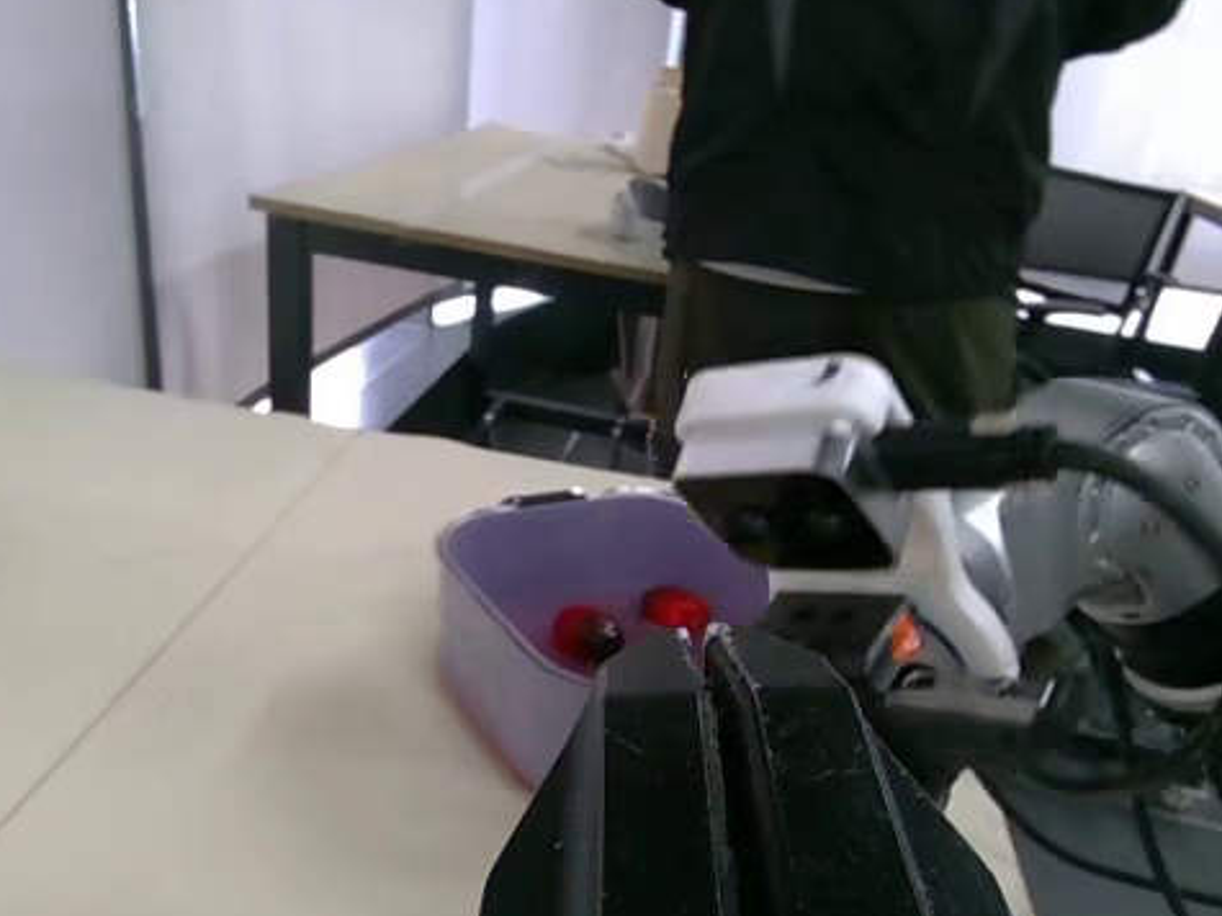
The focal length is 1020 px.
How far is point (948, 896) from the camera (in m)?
0.06
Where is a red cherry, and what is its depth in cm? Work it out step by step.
Location: (670, 608)
Opposite edges: (641, 602), (710, 613)
Span in the image = √((710 - 641)² + (613 - 602)²) = 70 px
Real span ≈ 3.9 cm
Depth = focal length · real span / span in the image = 1020 · 3.9 / 70 = 56.8 cm
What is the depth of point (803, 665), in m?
0.08
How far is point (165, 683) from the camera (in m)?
0.44
